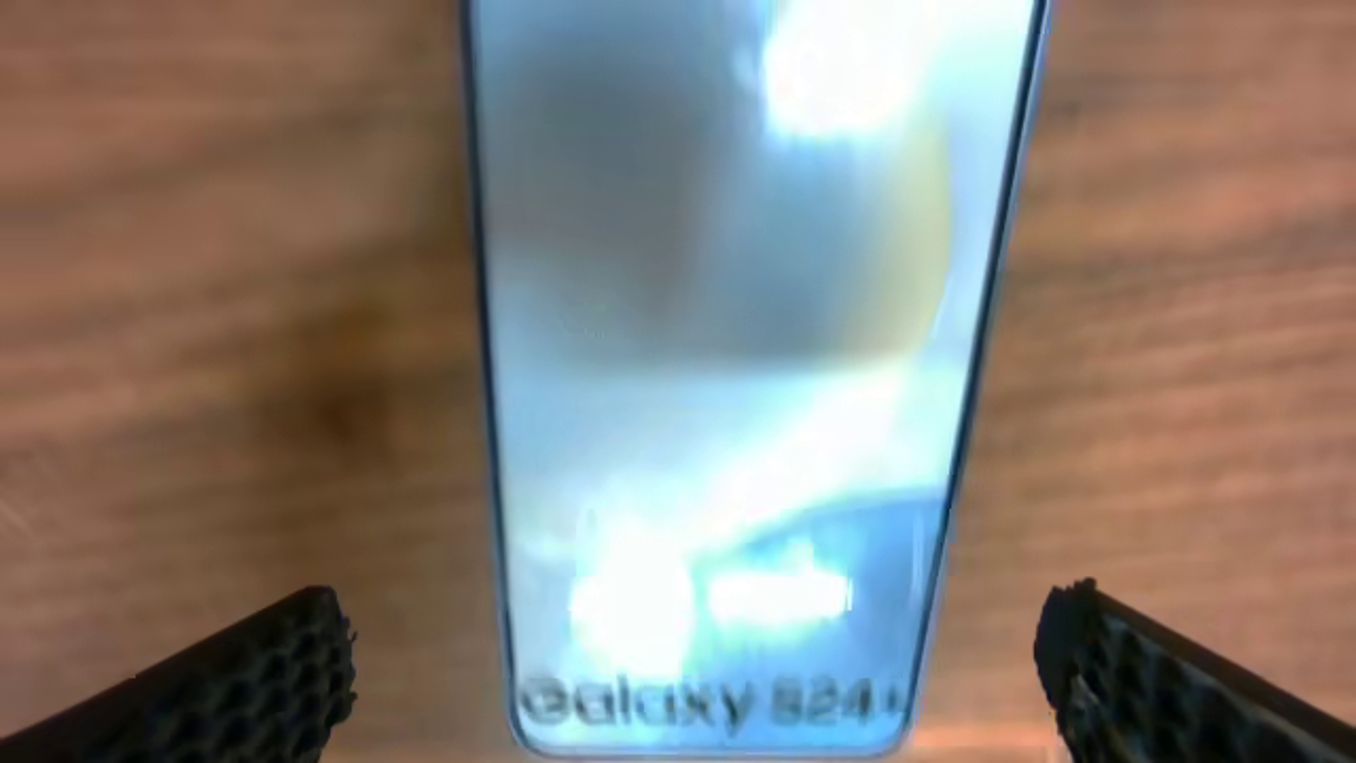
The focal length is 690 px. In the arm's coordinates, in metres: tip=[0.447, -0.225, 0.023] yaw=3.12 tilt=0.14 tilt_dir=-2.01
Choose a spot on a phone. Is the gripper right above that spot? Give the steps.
Phone: pixel (732, 541)
Going straight down, the gripper lands at: (668, 562)
Gap right in the picture ≈ 0.010 m
Gap up in the picture ≈ 0.004 m
Picture right, in the arm's axes = (cos(yaw), sin(yaw)) = (cos(3.12), sin(3.12)) = (-1.000, 0.022)
Picture up, in the arm's axes = (-sin(yaw), cos(yaw)) = (-0.022, -1.000)
Move = gap right * picture right + gap up * picture up = 0.010 * (-1.000, 0.022) + 0.004 * (-0.022, -1.000) = (-0.010, -0.004) m
Goal = tip + move = (0.447, -0.225) + (-0.010, -0.004) = (0.437, -0.229) m
Distance to move = sqrt((-0.010)^2 + (-0.004)^2) = 0.011 m
Lined up (within 0.02 m)? 0.011 < 0.02, so yes
